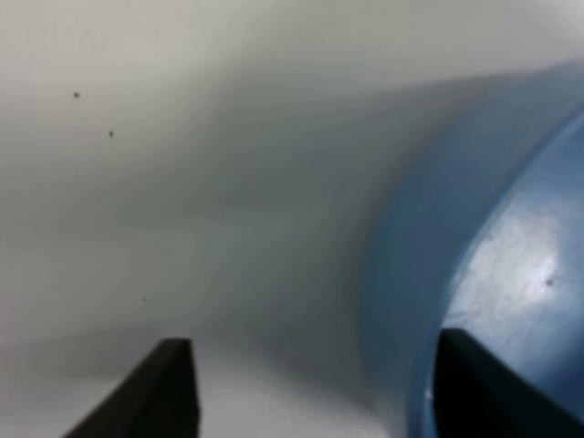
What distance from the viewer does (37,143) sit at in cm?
11.1

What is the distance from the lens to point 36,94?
0.109 meters

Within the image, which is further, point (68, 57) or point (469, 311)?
point (469, 311)

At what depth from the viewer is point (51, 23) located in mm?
107

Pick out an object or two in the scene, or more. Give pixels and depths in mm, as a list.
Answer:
- bowl [497,265]: 138 mm

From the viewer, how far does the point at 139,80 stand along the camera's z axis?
11.2 centimetres

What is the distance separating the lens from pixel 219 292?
124 mm

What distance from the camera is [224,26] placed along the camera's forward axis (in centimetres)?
11.3

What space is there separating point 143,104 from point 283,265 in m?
0.046

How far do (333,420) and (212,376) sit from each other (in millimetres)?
31

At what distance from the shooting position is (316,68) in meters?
0.119

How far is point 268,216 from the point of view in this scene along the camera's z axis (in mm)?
123

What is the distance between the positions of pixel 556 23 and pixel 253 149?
0.241 ft

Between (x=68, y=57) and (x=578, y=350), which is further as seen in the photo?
(x=578, y=350)

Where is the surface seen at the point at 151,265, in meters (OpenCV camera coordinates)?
(-0.030, 0.011, 0.120)

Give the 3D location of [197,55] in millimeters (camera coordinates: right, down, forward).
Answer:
(-19, -33, 113)

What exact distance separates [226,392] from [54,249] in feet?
0.162
